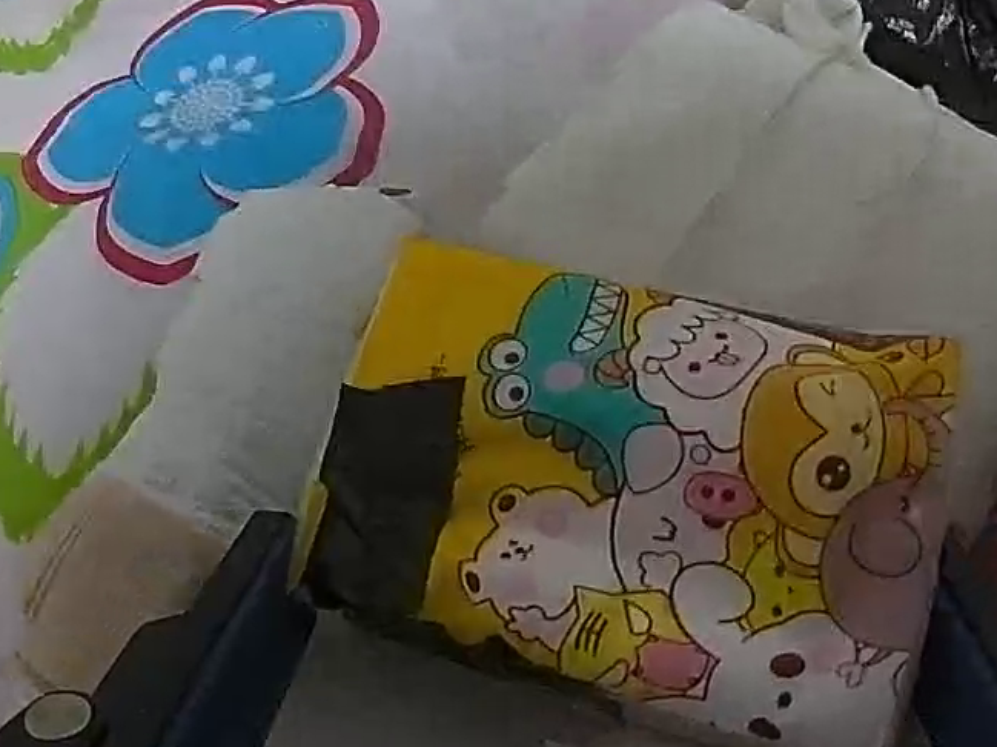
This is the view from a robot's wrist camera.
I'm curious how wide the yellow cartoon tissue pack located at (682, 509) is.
4.6 cm
